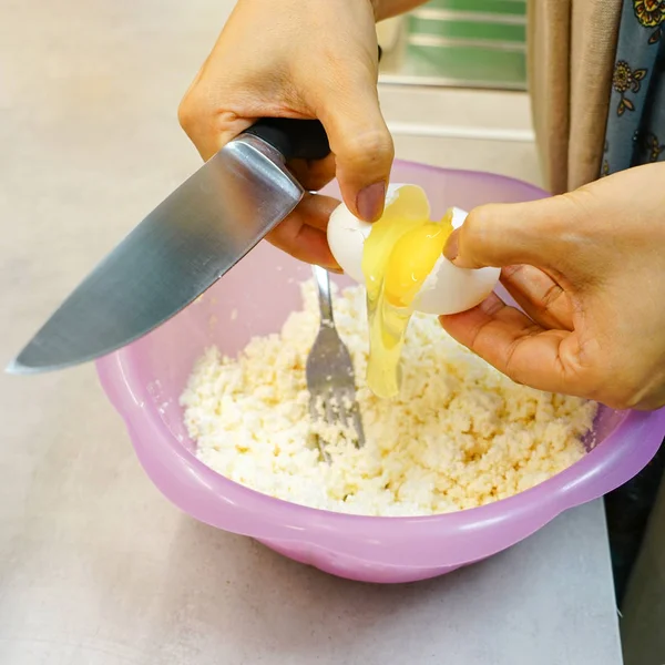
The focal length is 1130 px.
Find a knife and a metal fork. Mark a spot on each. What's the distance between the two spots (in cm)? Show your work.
Knife: at (180, 245), depth ≈ 45.6 cm
Metal fork: at (331, 372), depth ≈ 58.3 cm
Difference in the image plane ≈ 8.3 cm
Depth difference = 58.3 − 45.6 = 12.7 cm
Distance = √(difference in the image plane² + depth difference²) = √(8.3² + 12.7²) = 15.2 cm
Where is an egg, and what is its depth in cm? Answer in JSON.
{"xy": [403, 273], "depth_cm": 49.5}
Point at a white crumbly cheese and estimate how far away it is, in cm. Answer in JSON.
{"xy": [403, 432], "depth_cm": 55.9}
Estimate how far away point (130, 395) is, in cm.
49.2
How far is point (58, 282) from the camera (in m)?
0.654
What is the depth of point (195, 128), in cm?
50.6
